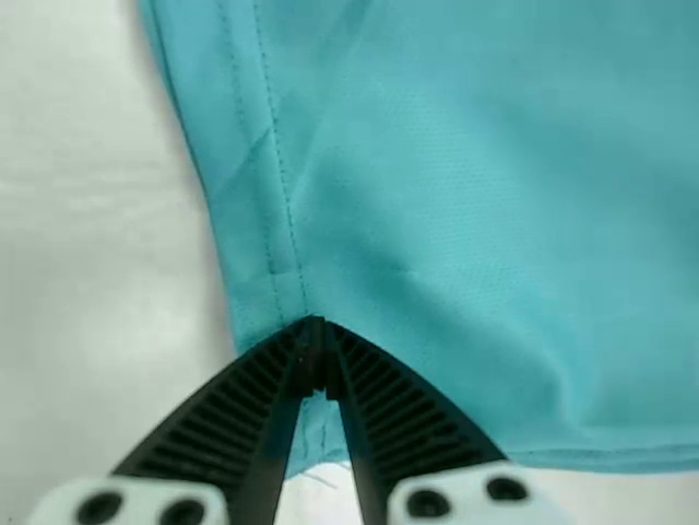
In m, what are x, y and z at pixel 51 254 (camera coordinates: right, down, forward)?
(-0.081, -0.002, 0.135)

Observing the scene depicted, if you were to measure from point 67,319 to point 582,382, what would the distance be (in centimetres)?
14.9

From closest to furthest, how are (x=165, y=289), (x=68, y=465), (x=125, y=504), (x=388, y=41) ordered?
(x=125, y=504), (x=388, y=41), (x=165, y=289), (x=68, y=465)

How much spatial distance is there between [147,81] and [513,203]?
0.316 feet

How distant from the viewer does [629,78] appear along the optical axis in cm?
12.0

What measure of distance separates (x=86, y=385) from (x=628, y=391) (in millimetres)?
160

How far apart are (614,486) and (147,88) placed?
0.579ft

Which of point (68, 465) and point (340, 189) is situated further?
point (68, 465)

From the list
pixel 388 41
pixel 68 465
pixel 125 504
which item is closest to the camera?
pixel 125 504

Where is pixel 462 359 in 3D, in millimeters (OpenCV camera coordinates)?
(32, 27, 140)

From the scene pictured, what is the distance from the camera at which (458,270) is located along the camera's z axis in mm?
131

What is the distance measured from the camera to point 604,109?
0.401ft

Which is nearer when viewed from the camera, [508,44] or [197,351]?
[508,44]

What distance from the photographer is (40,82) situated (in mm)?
121

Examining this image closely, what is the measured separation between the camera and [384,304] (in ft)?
0.446

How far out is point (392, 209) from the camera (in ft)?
0.411

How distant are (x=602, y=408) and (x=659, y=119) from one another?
82 mm

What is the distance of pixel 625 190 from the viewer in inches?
5.09

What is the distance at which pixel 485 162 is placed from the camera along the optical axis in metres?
0.125

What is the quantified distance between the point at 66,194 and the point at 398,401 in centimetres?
10.0

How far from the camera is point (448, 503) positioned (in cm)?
7.3

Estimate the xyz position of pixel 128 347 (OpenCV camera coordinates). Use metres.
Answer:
(-0.064, 0.024, 0.144)

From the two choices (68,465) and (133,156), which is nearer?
(133,156)
